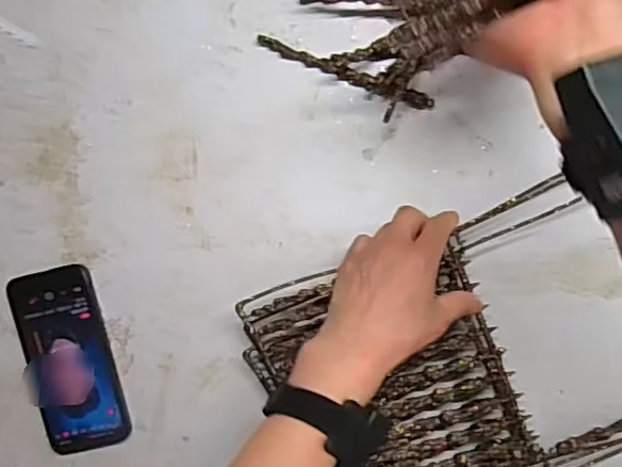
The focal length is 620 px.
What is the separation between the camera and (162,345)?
572mm

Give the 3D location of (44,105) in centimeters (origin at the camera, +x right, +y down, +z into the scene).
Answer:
(-23.4, -11.1, 57.6)

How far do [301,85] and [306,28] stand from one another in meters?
0.05

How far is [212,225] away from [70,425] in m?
0.23

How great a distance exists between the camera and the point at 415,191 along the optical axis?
20.83 inches

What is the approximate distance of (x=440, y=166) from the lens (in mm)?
525

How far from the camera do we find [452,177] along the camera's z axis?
52.5cm

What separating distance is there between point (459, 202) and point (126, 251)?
0.30 m

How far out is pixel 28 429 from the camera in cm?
59.1

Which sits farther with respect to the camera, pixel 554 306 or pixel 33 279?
pixel 33 279

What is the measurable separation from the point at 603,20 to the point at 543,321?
27.8 centimetres

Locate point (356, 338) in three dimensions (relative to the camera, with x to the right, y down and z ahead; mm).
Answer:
(30, 70, 410)

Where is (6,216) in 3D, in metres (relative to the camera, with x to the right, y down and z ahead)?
(-0.277, -0.014, 0.593)

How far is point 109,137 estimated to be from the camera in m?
0.57

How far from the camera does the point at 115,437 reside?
573 millimetres

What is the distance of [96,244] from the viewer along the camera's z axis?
0.58 meters

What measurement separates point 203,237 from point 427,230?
205mm

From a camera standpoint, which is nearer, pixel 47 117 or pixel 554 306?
pixel 554 306

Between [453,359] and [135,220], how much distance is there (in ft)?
1.00

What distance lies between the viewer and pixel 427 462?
514 mm
